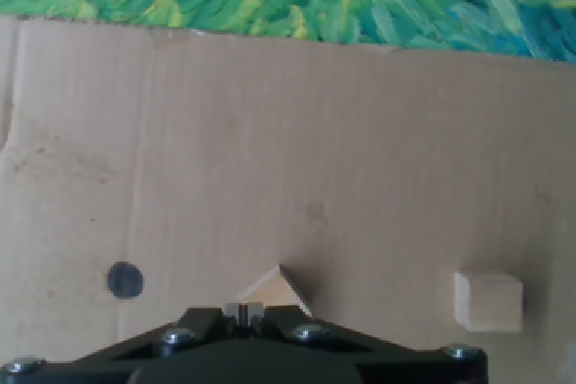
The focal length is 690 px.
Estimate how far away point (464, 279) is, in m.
0.399
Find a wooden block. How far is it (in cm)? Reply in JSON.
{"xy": [486, 291], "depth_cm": 38.7}
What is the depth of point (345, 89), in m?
0.420
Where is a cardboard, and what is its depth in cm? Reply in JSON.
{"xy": [206, 156], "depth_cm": 41.7}
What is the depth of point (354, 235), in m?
0.416
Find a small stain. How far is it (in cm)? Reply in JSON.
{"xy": [124, 278], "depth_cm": 41.4}
